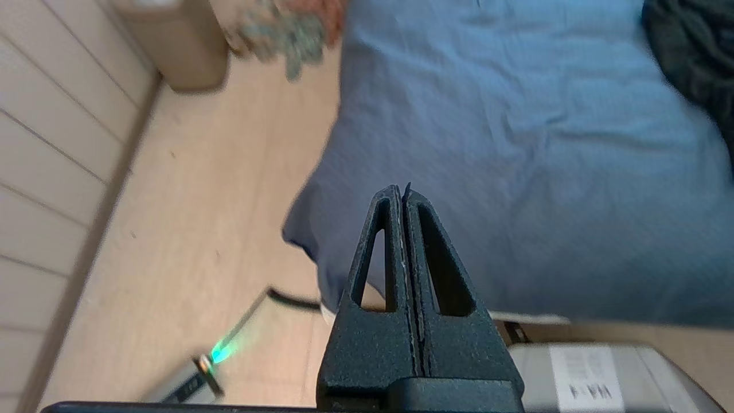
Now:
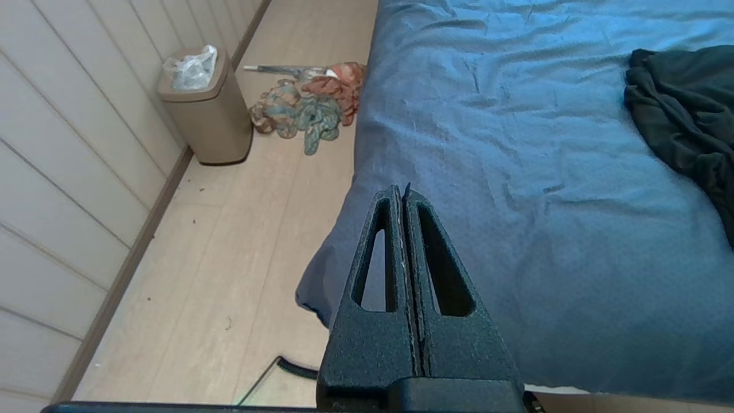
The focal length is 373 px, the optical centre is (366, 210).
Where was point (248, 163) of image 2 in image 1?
[226, 90]
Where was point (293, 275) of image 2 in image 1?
[279, 209]
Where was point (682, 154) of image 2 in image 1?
[698, 80]
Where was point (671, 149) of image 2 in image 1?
[687, 75]
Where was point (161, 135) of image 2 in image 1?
[125, 58]
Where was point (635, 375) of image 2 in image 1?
[617, 307]
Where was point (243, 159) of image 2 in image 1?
[219, 85]
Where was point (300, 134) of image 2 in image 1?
[281, 57]
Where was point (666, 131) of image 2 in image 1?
[683, 54]
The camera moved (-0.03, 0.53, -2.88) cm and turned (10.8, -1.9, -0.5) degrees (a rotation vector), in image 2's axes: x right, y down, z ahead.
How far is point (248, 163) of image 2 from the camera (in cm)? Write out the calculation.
Match in image 1: (226, 90)
Lens distortion: small
With the camera's turn undone = (226, 90) rotated by (-10.8, 1.9, 0.5) degrees = (246, 164)
Parallax in x = 246 − 248 = -2 px, too small to triangulate
Estimated depth ≈ 123.3 cm
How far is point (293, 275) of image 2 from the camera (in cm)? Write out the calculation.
Match in image 1: (279, 209)
Lens distortion: small
With the camera's turn undone = (279, 209) rotated by (-10.8, 1.9, 0.5) degrees = (290, 279)
Parallax in y = 279 − 275 = 4 px, too small to triangulate
Estimated depth ≈ 100.2 cm
